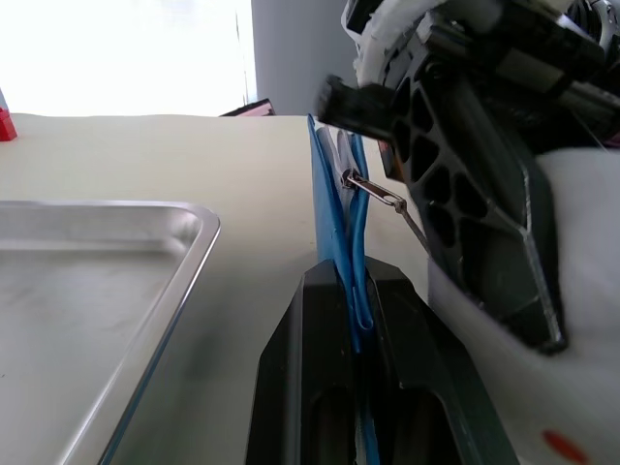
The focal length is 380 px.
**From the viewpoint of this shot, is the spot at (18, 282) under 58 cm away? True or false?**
True.

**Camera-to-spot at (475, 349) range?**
7.6 cm.

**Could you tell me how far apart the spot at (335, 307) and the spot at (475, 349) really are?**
3.1 cm.

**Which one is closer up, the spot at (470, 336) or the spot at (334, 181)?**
The spot at (470, 336).

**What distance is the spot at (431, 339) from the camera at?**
6.3 cm.

